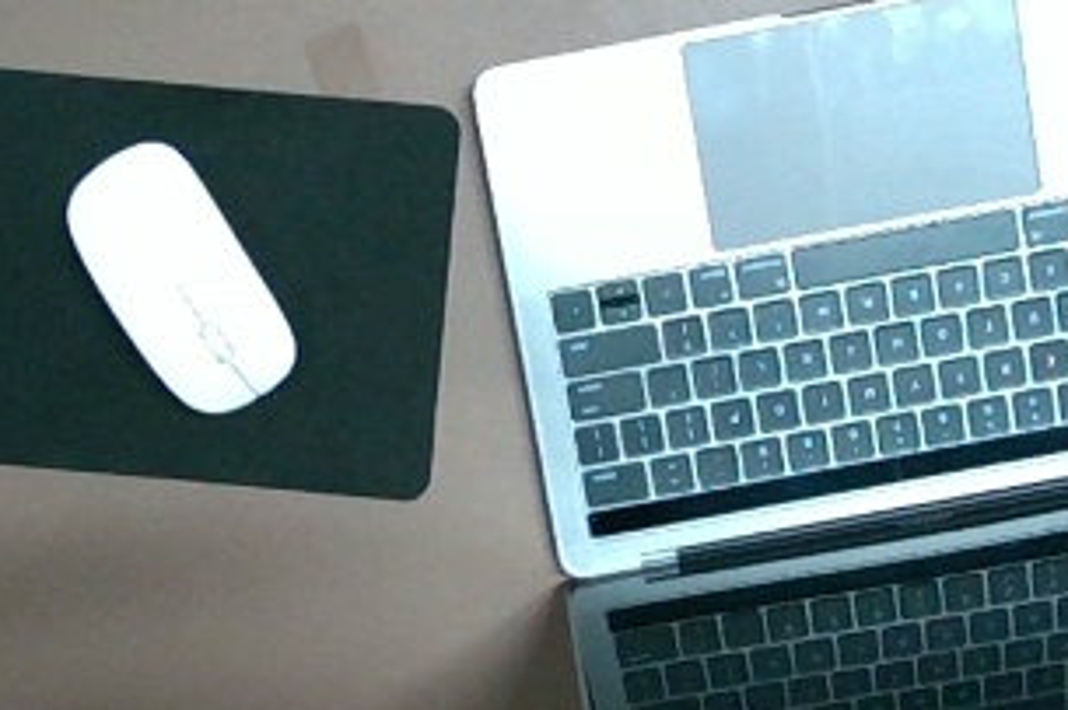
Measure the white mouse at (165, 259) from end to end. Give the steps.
Real size ≈ 11.1 cm
Edges: (106, 163), (253, 401)
Size in the image = sqrt((253 - 106)^2 + (401 - 163)^2) = 280 px
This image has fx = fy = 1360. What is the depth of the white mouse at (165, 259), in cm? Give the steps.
Depth = focal length * real size / size in the image = 1360 * 11.1 / 280 = 53.9 cm
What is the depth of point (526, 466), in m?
0.565
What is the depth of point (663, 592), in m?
0.537
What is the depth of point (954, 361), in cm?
55.2
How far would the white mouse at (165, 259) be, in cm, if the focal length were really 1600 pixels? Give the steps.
Depth = focal length * real size / size in the image = 1600 * 11.1 / 280 = 63.4 cm
